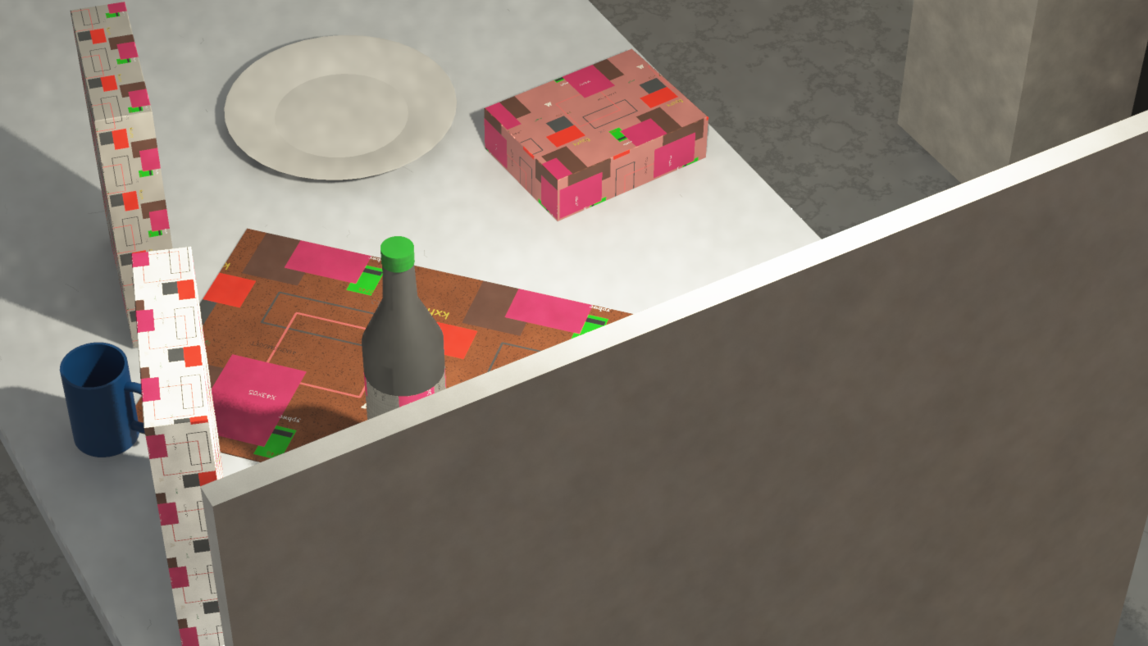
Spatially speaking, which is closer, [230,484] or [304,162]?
[230,484]

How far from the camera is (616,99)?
261.7 cm

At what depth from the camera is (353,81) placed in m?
2.727

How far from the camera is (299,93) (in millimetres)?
2710

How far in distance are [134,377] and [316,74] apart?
51.8 centimetres

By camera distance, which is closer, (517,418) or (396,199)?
(517,418)

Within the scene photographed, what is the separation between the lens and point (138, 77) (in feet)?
7.371

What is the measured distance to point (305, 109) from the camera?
8.820ft

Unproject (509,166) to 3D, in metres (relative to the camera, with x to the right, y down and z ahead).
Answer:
(-0.072, -0.176, 2.606)

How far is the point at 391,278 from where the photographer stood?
2080mm

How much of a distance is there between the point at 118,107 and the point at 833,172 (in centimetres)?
185.3

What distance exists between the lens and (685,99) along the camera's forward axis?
2.618m

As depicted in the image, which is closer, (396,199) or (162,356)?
(162,356)

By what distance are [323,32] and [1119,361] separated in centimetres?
118.3

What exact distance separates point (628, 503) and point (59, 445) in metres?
0.789

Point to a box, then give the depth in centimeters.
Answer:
(122, 140), 222.2 centimeters

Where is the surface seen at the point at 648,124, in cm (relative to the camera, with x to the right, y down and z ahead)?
(8.2, -22.1, 258.6)

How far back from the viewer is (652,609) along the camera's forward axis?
1.850 metres
